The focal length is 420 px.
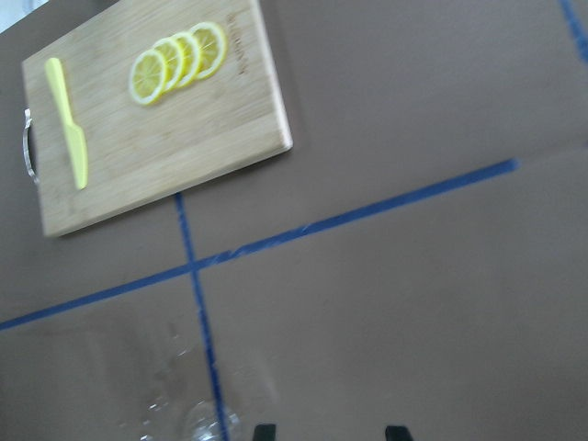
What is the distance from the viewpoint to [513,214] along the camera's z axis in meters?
0.347

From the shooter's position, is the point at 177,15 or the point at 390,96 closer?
the point at 390,96

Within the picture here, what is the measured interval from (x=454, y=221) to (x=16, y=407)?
22.73 inches

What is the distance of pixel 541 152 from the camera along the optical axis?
0.342m

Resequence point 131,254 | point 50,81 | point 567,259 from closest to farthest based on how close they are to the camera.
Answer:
point 567,259 < point 131,254 < point 50,81

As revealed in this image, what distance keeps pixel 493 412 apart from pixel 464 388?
0.090ft

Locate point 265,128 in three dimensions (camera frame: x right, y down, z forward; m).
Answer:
(-0.030, -0.089, 0.417)

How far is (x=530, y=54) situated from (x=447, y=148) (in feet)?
0.323

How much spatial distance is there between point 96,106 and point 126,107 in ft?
0.149

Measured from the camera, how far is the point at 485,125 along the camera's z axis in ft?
1.178

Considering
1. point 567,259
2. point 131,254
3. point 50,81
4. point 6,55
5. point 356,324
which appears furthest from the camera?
point 6,55

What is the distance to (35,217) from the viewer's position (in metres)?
0.553

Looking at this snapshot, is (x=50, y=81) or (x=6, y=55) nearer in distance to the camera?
(x=50, y=81)

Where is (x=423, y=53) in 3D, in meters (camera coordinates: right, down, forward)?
(0.115, -0.149, 0.382)

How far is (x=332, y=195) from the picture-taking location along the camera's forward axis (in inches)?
15.93

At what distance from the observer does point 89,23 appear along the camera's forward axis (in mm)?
517

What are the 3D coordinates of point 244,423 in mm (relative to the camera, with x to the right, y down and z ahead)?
(-50, 203, 422)

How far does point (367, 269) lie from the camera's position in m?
0.388

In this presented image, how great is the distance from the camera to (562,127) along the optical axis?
33.8cm

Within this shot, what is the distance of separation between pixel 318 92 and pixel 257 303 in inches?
8.59

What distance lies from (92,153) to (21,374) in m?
0.302

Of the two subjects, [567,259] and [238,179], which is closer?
[567,259]

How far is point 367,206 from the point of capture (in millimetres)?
392
